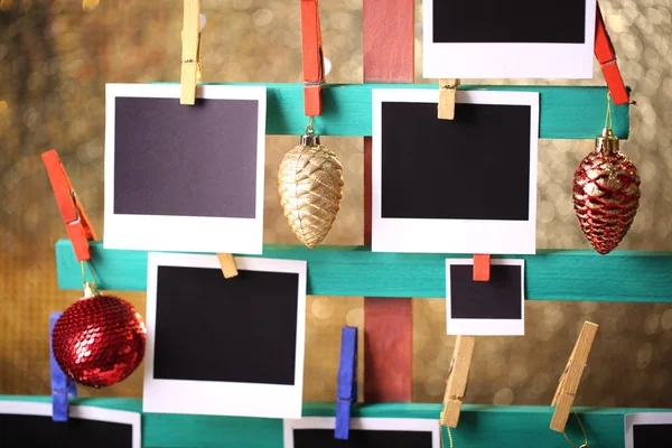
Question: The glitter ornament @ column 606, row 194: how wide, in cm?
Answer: It's about 3.9cm across.

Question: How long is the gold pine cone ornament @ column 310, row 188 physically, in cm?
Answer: It's 7.2cm long.

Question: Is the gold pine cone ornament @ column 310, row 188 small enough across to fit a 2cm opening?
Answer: no

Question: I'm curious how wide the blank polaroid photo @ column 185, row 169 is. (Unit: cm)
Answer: It's about 9.9cm across.

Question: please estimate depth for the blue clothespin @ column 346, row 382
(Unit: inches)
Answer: Roughly 30.1in from the viewpoint.

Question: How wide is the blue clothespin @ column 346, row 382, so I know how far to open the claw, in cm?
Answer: Around 1.2cm across.

